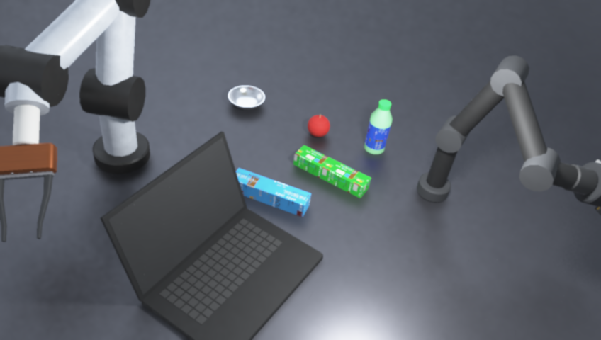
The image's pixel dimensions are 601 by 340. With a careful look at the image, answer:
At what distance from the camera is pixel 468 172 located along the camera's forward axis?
151.0cm

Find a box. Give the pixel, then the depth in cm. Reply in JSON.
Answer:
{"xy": [273, 193], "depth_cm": 132.0}

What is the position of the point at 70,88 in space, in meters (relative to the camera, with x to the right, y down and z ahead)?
(-0.652, -0.232, 1.603)

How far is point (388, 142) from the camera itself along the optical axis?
5.145ft

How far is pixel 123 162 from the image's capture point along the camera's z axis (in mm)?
1353

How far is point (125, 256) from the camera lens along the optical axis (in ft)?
3.470

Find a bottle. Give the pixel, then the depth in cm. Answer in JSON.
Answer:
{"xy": [378, 128], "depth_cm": 146.7}

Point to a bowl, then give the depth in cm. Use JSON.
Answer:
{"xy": [246, 97], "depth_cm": 165.0}

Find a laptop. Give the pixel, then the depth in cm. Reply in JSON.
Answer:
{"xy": [206, 249], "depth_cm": 121.5}

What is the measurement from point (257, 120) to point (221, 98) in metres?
0.142

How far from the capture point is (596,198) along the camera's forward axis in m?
1.097

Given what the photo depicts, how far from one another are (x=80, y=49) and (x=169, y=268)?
48.0 centimetres

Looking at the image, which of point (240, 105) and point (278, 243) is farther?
point (240, 105)

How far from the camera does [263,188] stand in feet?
4.358

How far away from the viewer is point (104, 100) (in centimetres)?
124.6

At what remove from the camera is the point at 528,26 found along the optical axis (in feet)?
7.168

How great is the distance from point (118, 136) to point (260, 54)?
0.664 meters

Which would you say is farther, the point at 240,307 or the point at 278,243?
the point at 278,243

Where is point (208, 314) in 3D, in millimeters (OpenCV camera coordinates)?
(-178, 281, 1097)

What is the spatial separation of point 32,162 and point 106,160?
305mm

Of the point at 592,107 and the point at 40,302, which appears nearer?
the point at 40,302
